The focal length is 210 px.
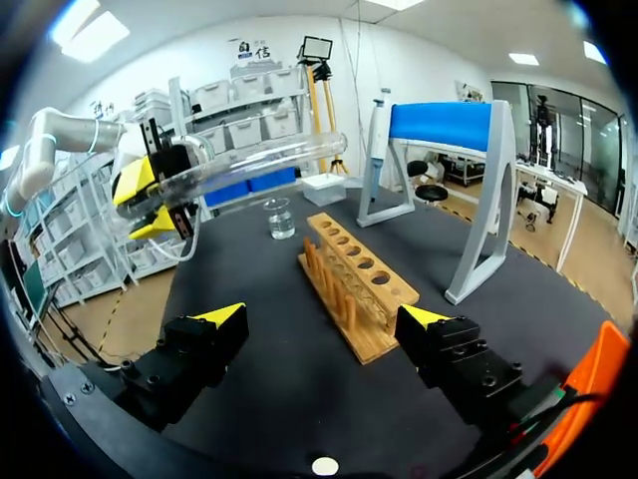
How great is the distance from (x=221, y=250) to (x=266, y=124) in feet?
4.836

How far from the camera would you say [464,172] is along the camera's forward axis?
8.279 feet

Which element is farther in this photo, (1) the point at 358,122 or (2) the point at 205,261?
(1) the point at 358,122

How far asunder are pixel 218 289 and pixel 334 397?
289mm

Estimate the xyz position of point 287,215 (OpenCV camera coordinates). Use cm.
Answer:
(-8.2, -4.1, 48.0)

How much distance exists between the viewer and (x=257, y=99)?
1468mm

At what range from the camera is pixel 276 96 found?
4.963 feet

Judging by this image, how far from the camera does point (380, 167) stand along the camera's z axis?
382mm

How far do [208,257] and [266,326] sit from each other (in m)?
0.291

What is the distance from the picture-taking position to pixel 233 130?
4.771 ft

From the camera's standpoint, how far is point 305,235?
49.6cm

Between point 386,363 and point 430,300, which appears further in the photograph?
point 430,300

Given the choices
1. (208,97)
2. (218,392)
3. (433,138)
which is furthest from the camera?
(208,97)

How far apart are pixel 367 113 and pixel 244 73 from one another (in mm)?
1621

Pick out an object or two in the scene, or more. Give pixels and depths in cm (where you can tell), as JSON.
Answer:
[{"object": "rack", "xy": [360, 278], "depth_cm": 21.8}, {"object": "tube", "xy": [248, 166], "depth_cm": 13.2}, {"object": "small beaker", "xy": [279, 218]}]

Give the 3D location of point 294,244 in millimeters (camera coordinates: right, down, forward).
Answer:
(-64, 27, 464)

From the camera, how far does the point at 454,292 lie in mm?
248

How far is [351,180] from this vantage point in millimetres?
783
